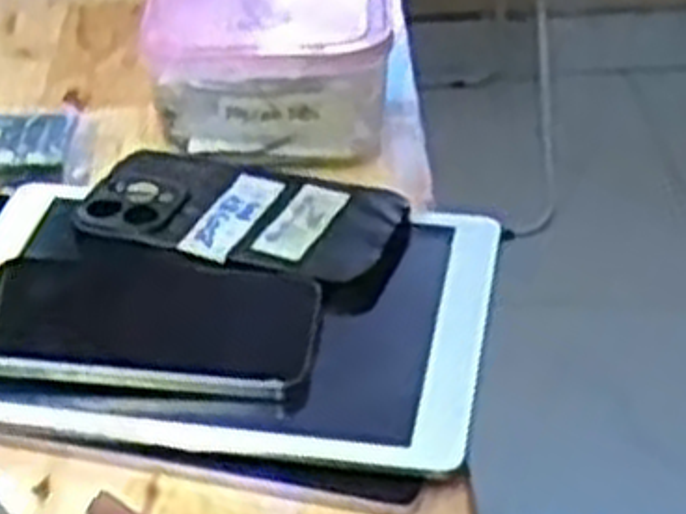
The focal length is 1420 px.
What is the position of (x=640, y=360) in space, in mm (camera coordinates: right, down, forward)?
(393, 137, 1925)

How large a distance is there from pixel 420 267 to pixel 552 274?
4.272 feet

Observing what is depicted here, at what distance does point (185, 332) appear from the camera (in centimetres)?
60.5

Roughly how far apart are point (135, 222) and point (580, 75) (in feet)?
5.351

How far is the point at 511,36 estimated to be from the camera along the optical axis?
214.5 centimetres

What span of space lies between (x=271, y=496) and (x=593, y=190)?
144.8cm

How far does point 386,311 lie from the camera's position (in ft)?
2.019

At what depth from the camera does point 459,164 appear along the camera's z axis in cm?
212.5

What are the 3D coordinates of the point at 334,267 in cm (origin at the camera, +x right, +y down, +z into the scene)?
(-0.4, 0.4, 62.3)

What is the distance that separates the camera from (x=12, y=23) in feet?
2.914

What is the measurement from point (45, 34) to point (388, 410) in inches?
16.42

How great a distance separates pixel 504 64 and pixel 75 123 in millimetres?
1455

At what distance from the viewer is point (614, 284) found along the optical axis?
75.39 inches

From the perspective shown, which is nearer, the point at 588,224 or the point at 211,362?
the point at 211,362

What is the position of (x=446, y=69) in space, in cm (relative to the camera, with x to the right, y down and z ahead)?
(15.5, -28.1, 213.8)

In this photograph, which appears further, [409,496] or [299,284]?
[299,284]

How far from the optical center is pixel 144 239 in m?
0.644

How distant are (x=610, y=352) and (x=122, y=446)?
1432 mm

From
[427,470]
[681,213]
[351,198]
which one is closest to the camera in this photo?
[427,470]

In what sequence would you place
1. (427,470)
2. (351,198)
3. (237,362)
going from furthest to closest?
(351,198) → (237,362) → (427,470)

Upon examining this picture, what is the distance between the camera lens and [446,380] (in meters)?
0.578

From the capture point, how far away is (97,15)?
34.95 inches

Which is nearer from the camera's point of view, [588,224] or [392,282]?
[392,282]
